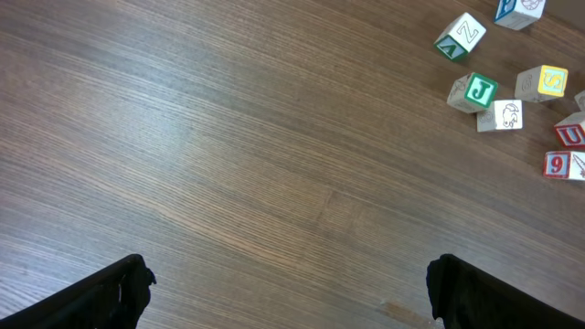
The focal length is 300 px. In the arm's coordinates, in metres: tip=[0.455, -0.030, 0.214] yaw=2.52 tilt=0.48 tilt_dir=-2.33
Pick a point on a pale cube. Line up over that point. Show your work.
Pale cube: pixel (500, 118)
Where the gripper would land: (277, 199)
Error right in the picture ≈ 0.233 m
Error up in the picture ≈ 0.089 m
Picture right, in the arm's axes = (cos(yaw), sin(yaw)) = (cos(2.52), sin(2.52)) = (-0.813, 0.582)
Picture up, in the arm's axes = (-sin(yaw), cos(yaw)) = (-0.582, -0.813)
Move = error right × picture right + error up × picture up = 0.233 × (-0.813, 0.582) + 0.089 × (-0.582, -0.813) = (-0.241, 0.063) m
Target = tip + move = (0.455, -0.030) + (-0.241, 0.063) = (0.214, 0.033) m
Length of the move = √((-0.241)² + 0.063²) = 0.249 m
Lined up before the move (within 0.02 m)? 0.249 ≥ 0.02, so no
